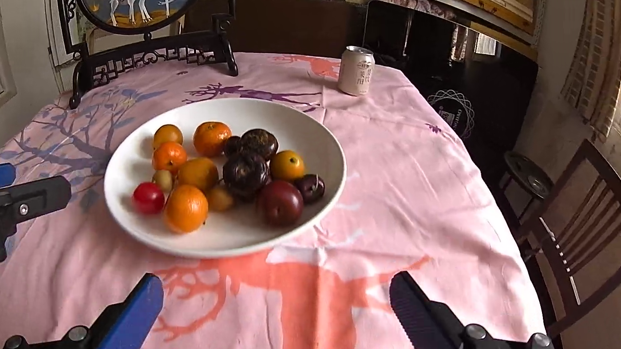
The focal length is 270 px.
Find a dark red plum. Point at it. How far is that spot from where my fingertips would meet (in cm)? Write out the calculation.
Where the fingertips would meet: pixel (280, 272), depth: about 12.9 cm
Dark red plum: pixel (279, 203), depth: about 22.4 cm
Ahead = object depth - fingertip depth = 22.4 - 12.9 = 9.5 cm
Right of the fingertips: about 0.0 cm
Down from the fingertips: about -3.2 cm
Total distance = sqrt(ahead^2 + right^2 + down^2) = sqrt(9.5^2 + 0.0^2 + (-3.2)^2) = 10.0 cm
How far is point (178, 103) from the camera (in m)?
0.416
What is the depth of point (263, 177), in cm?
23.5
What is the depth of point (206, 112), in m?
0.355
